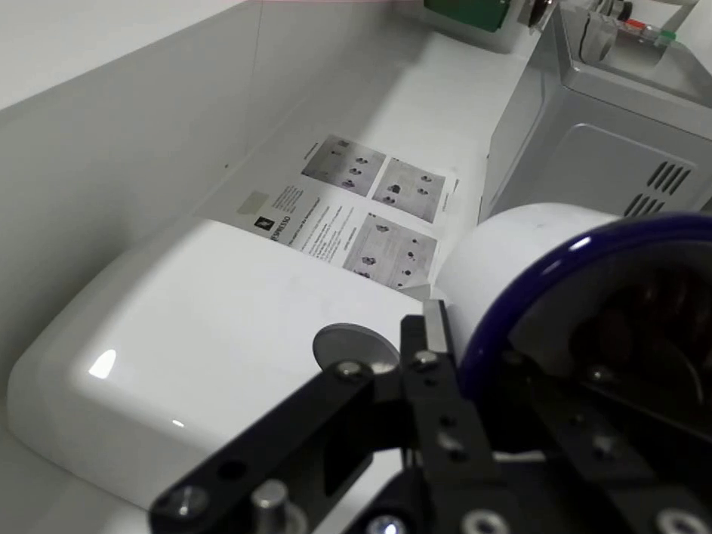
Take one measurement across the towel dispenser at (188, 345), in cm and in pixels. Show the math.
Actual span ≈ 29.7 cm
Opposite edges: (35, 447), (319, 260)
Span in the image = √((319 - 35)² + (447 - 260)²) = 340 px
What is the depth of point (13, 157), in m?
0.357
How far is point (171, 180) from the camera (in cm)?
62.6
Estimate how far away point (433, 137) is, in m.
1.118
